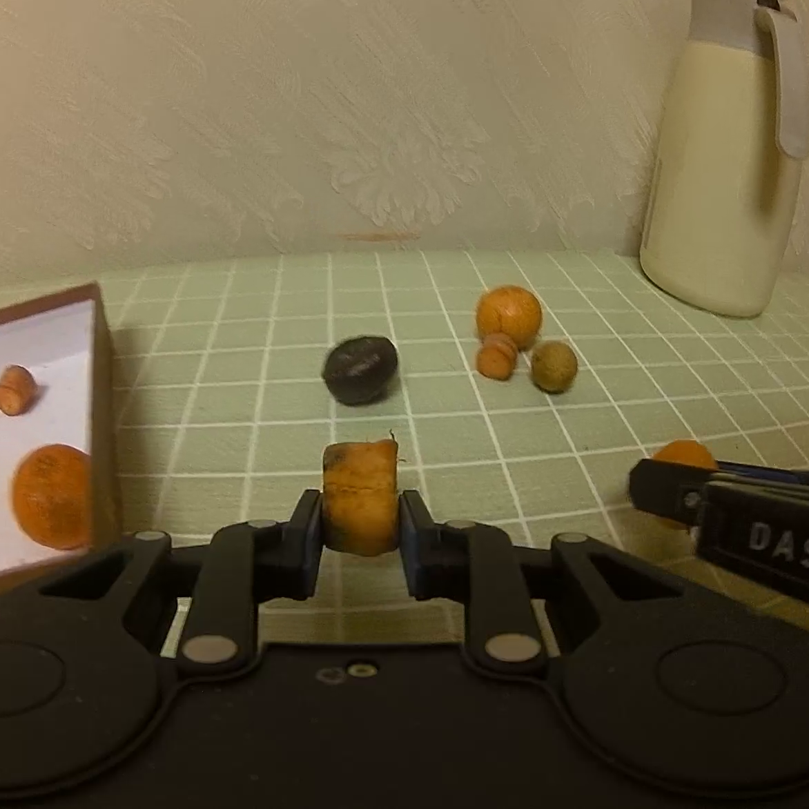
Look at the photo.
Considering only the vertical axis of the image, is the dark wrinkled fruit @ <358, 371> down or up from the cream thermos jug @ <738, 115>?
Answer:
down
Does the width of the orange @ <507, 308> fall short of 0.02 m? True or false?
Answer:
false
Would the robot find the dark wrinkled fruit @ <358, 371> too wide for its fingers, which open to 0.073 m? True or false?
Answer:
false
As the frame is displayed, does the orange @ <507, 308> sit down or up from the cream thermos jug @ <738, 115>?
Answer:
down
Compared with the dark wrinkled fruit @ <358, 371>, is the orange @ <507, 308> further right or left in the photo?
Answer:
right
